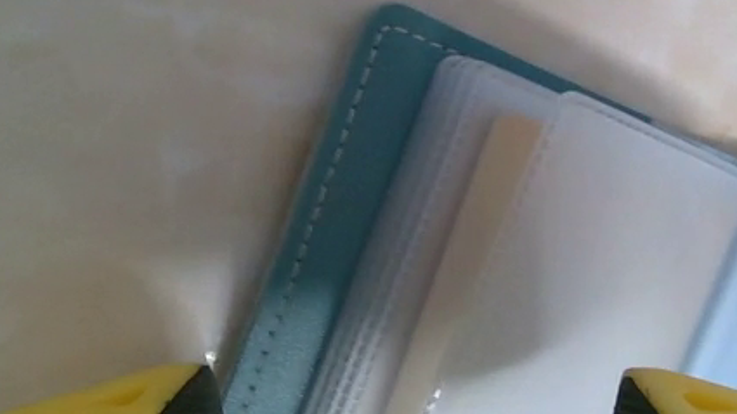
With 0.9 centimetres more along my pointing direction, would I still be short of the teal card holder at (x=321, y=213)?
yes
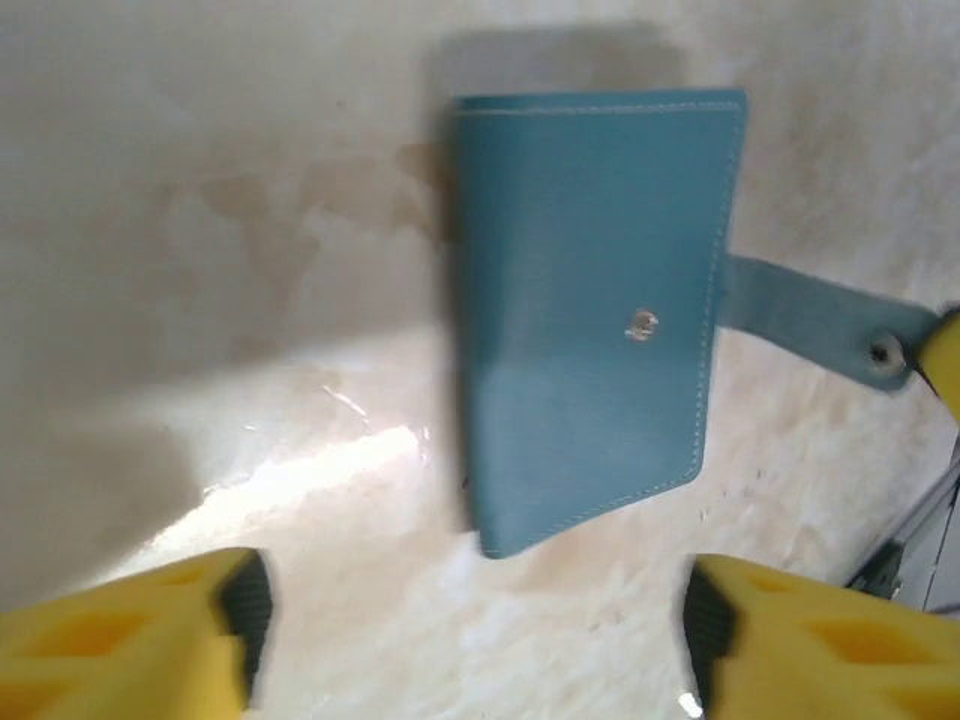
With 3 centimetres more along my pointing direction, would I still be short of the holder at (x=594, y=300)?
yes
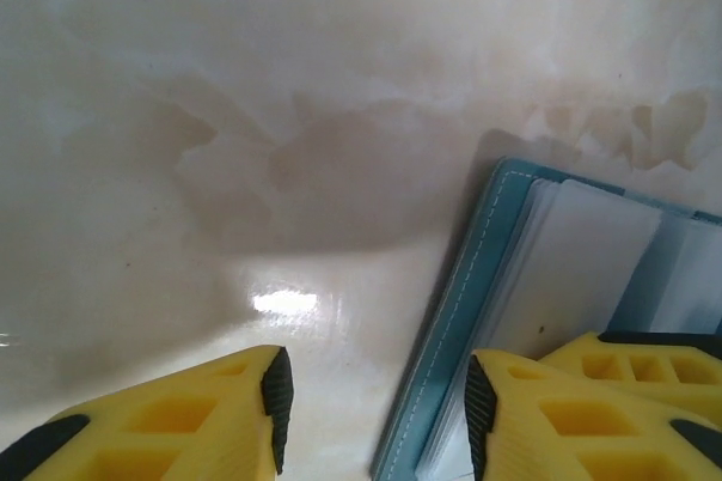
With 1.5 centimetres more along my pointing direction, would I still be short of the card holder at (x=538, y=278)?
yes
